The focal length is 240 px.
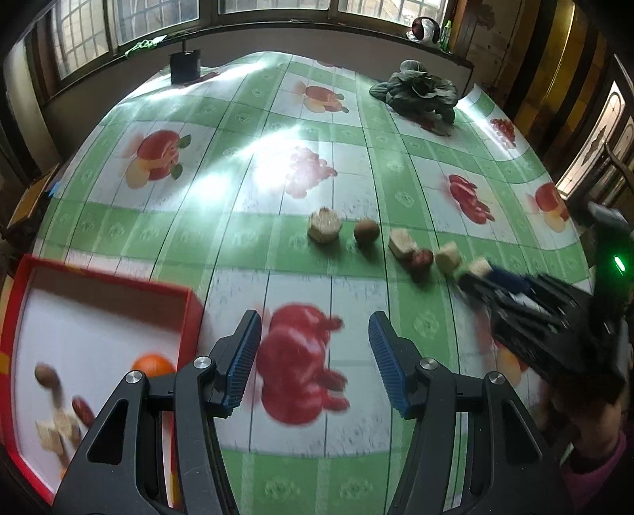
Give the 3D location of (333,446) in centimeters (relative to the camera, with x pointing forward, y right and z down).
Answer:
(12.6, 1.2, 12.4)

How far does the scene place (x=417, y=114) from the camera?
0.38m

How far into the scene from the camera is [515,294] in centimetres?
16.5

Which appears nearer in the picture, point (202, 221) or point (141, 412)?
point (141, 412)

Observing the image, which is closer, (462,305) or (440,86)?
(462,305)

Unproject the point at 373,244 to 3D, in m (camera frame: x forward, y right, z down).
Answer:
(0.213, 0.053, -0.013)

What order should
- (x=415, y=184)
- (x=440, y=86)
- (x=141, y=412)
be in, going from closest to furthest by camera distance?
(x=141, y=412) → (x=415, y=184) → (x=440, y=86)

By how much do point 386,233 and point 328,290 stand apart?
0.266ft

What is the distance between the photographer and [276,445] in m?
0.12

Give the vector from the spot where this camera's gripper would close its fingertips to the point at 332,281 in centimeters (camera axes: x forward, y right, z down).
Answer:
(6.1, 1.5, -1.7)

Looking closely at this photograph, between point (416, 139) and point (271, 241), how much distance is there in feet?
0.95

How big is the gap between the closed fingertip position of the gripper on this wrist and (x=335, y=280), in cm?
6.6

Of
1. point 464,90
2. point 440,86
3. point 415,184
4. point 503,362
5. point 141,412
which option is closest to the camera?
point 141,412

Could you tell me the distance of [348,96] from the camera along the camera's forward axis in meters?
0.38

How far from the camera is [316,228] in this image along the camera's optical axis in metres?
0.20

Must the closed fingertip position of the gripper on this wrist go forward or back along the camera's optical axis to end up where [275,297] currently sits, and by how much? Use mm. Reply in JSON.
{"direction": "forward", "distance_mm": 50}

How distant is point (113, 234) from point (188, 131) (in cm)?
15.8

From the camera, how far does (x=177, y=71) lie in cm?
28.0

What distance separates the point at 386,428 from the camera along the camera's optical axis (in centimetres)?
13.4

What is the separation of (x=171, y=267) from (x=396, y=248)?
0.19 m

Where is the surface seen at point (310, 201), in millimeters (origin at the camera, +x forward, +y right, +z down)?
(233, -4, -56)

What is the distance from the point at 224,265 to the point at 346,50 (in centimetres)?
120.9

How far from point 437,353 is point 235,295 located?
0.539ft

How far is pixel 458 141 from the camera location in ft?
1.18

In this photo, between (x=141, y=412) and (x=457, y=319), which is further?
(x=457, y=319)

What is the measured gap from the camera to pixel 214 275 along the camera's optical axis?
0.18 meters

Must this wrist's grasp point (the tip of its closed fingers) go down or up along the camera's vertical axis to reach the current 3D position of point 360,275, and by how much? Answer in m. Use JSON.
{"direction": "up", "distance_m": 0.021}
